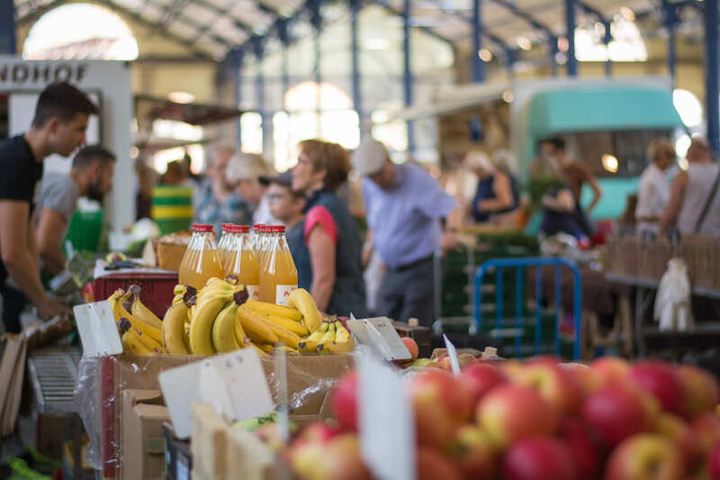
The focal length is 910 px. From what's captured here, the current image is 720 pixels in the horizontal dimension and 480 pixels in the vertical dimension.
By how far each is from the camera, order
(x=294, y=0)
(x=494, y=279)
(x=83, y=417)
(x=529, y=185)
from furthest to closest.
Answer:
1. (x=294, y=0)
2. (x=529, y=185)
3. (x=494, y=279)
4. (x=83, y=417)

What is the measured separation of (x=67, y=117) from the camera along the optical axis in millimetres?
3961

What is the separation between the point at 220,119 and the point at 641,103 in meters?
5.42

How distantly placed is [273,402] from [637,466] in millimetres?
1079

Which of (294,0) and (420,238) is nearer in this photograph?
(420,238)

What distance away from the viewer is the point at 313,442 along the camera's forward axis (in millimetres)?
1253

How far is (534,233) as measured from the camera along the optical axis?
388 inches

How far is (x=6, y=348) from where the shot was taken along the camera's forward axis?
10.6 feet

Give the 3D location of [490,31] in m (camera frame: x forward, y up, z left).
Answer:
(25.58, 5.87, -3.66)

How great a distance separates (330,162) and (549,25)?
21034 millimetres

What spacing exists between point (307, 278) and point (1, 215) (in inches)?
52.6

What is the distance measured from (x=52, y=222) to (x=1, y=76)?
3119 millimetres

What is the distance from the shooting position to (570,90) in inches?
463

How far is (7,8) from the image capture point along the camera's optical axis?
877 cm

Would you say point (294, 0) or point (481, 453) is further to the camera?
point (294, 0)

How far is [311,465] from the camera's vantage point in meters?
1.21

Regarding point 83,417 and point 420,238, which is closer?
point 83,417

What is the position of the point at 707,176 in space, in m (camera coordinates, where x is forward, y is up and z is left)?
(6.76, 0.47, -2.59)

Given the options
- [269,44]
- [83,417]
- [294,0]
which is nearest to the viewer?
[83,417]

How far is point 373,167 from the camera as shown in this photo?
550cm

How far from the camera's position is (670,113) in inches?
461

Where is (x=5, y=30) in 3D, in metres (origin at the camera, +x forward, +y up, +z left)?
(8.68, 2.00, 3.38)

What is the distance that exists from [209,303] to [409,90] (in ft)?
73.2
